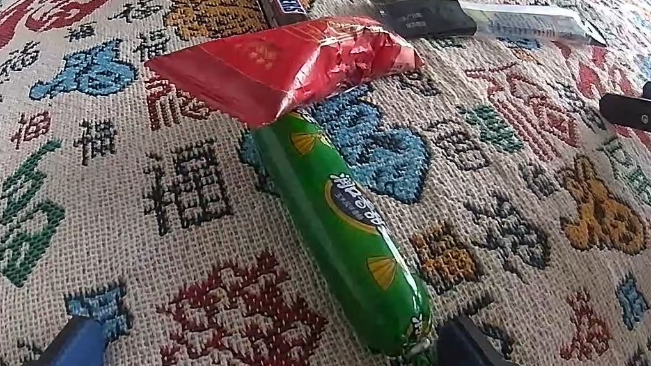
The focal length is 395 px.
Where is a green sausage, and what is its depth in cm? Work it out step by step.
Pixel: (342, 233)
Edge pixels: (315, 262), (385, 223)
Span in the image = √((385 - 315)² + (262 - 223)²) = 80 px
True span ≈ 2.2 cm
Distance from the camera = focal length × true span / span in the image = 395 × 2.2 / 80 = 10.9 cm
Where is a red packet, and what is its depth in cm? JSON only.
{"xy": [281, 64], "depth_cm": 11.4}
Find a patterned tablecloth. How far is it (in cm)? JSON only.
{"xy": [198, 202], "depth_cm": 13.6}
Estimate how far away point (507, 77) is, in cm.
18.3
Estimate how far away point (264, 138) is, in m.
0.130
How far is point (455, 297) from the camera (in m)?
0.115
